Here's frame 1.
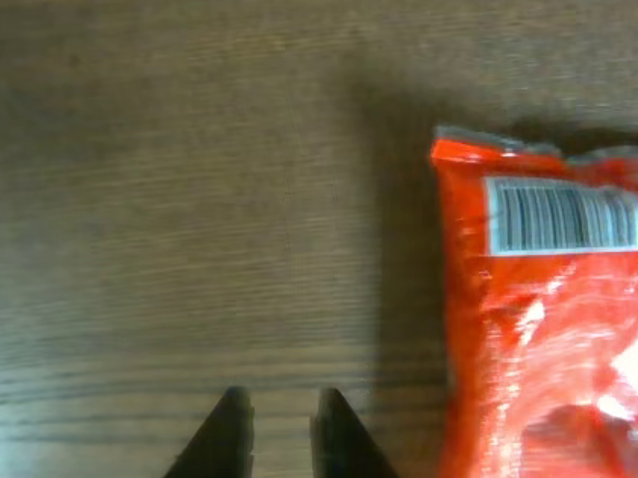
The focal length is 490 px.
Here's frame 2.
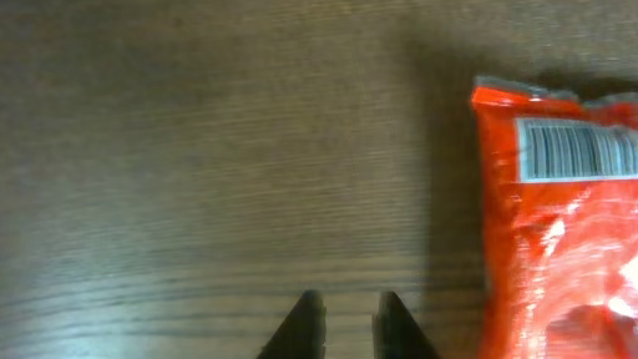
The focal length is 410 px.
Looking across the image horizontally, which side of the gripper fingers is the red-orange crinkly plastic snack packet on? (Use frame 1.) right
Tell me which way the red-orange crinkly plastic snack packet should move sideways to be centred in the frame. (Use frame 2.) left
